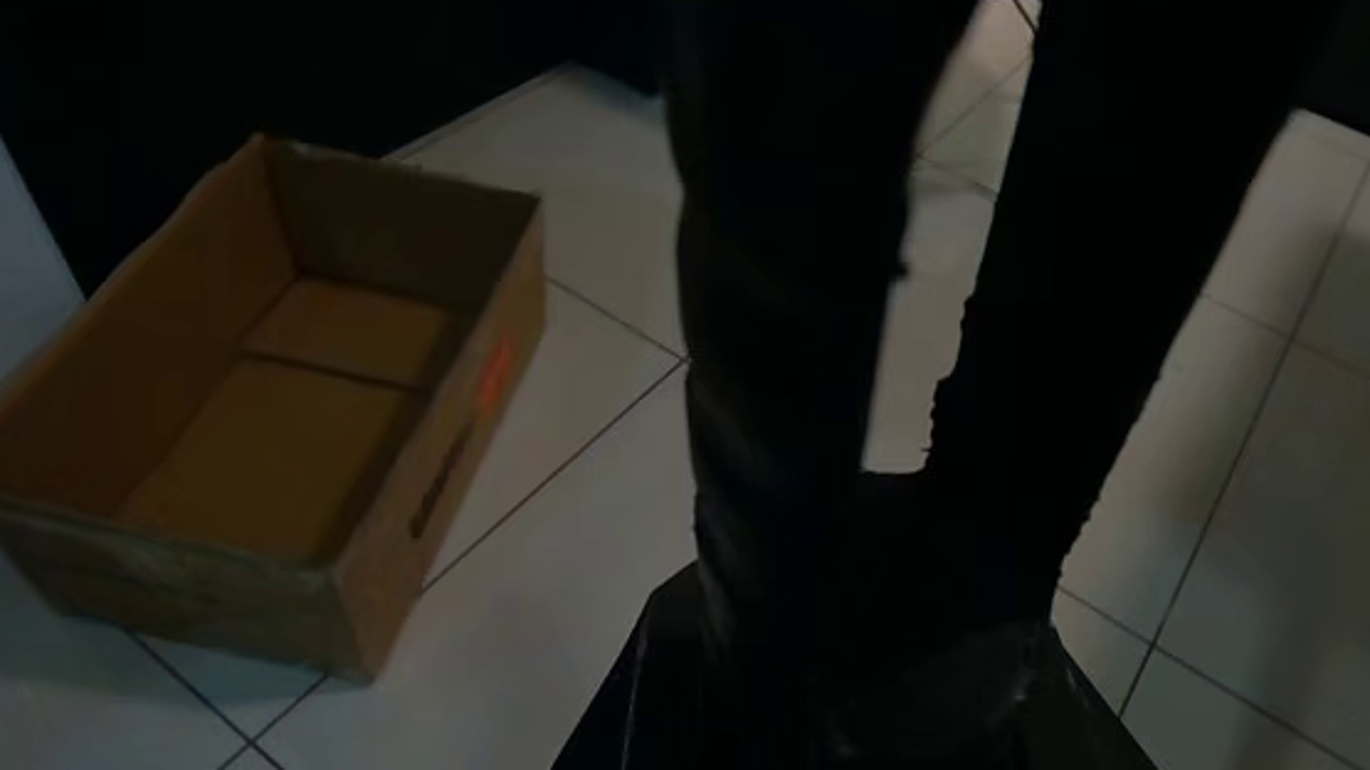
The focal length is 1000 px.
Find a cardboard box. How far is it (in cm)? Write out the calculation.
Position in the image: (171, 455)
Endpoints: (131, 628), (355, 158)
Size in pixels = √((355 − 131)² + (628 − 158)²) = 521 px
True size ≈ 47.9 cm
Distance = focal length × true size ÷ size in pixels = 1000 × 47.9 ÷ 521 = 91.9 cm
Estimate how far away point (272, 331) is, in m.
1.052
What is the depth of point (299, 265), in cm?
109.4
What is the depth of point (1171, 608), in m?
0.998
